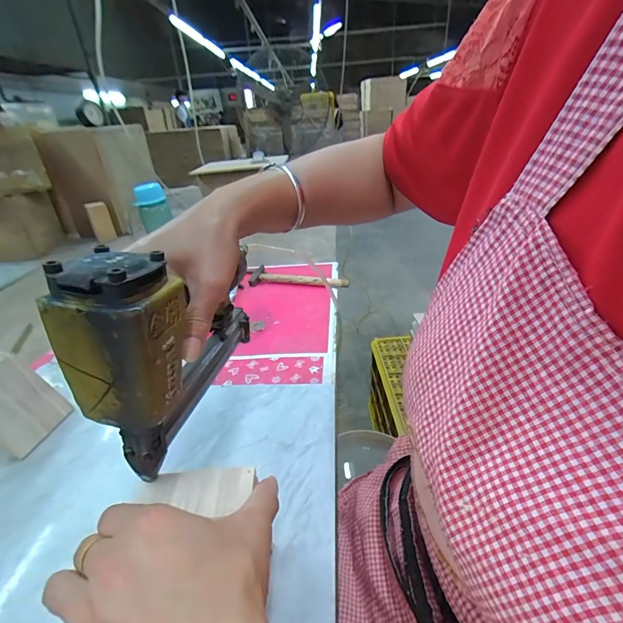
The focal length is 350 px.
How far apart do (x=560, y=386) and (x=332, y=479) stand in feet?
0.952

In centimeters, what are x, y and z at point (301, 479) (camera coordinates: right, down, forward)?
(-1.1, 18.7, 38.5)

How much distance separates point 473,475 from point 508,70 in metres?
0.231

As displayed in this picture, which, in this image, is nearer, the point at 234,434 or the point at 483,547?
the point at 483,547

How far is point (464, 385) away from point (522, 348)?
1.28 inches

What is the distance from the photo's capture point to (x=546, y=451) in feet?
0.486

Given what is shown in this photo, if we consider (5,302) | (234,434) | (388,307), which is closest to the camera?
(234,434)

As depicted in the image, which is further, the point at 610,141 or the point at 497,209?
the point at 497,209

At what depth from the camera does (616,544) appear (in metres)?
0.116

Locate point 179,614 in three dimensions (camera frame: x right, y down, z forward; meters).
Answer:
(-0.059, 0.136, 0.155)

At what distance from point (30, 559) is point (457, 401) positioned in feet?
1.372

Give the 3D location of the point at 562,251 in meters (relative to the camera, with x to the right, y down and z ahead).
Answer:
(0.115, -0.028, 0.158)

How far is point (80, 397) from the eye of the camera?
0.208 meters

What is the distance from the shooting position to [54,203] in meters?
1.250

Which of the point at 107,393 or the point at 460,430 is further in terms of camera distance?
the point at 107,393

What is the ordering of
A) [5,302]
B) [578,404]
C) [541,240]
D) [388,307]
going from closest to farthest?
[578,404] < [541,240] < [5,302] < [388,307]

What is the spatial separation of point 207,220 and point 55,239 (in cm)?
131.5

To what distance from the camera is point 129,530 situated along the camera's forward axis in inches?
7.89

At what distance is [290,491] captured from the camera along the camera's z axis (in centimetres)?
37.4

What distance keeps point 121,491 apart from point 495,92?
500mm

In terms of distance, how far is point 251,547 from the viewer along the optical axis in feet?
0.618

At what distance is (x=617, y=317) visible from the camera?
0.135 metres

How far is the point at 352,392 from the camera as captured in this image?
148.1 centimetres
